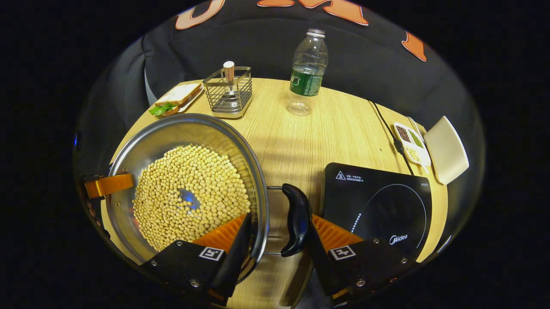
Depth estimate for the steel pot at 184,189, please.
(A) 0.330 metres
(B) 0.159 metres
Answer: (B)
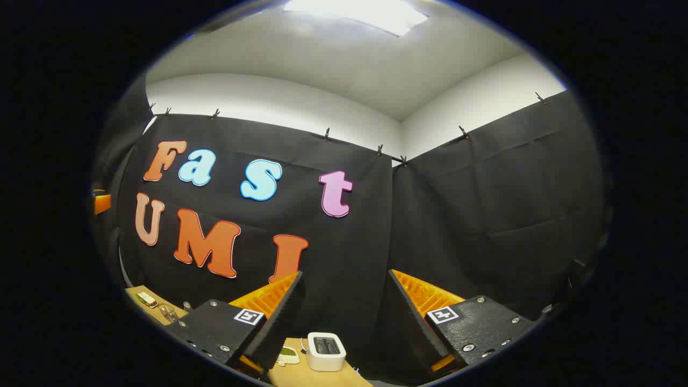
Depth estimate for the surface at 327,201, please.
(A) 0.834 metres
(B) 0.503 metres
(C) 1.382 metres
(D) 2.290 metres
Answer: (A)
